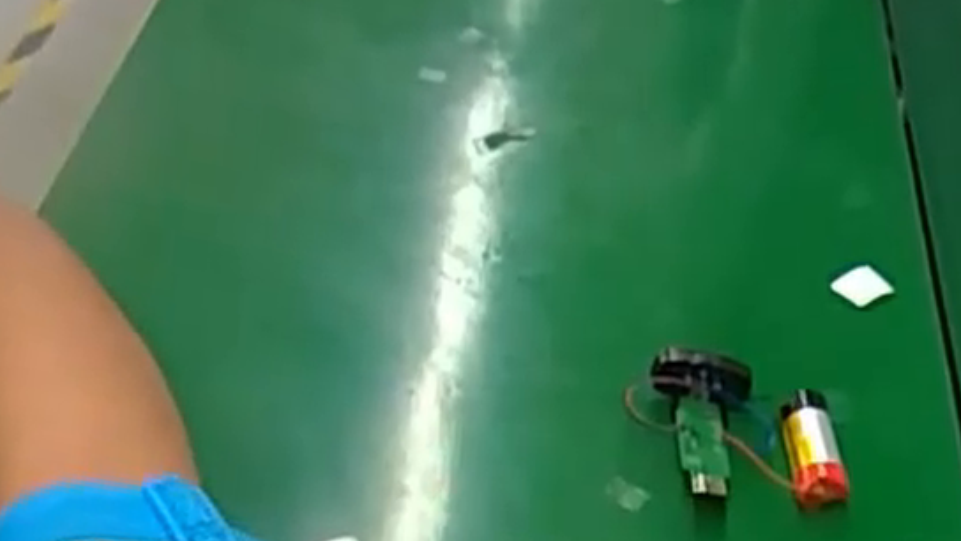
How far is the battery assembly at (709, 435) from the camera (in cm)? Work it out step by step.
Edge pixels: (628, 412), (830, 412)
Real size ≈ 6.5 cm
Apparent size = 830 - 628 = 202 px
Focal length ≈ 1310 px
Depth = focal length · real size / apparent size = 1310 · 6.5 / 202 = 42.2 cm
